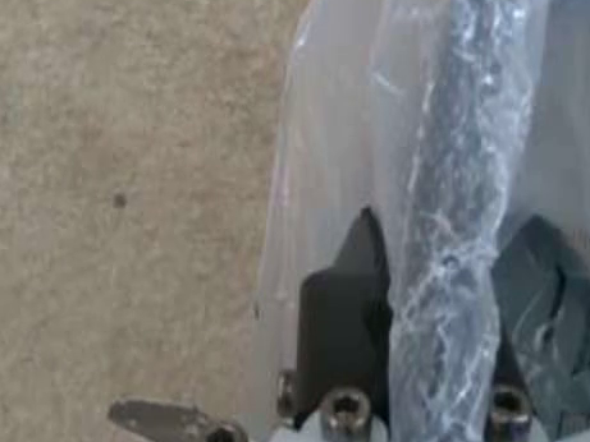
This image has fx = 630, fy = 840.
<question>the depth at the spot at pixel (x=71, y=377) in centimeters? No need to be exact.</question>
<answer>30 cm</answer>
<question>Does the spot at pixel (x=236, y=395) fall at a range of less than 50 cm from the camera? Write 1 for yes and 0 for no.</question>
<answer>1</answer>
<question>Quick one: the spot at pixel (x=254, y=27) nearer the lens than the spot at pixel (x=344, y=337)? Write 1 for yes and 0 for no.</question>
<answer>0</answer>
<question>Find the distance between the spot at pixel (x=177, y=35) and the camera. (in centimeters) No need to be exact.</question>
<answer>33 cm</answer>
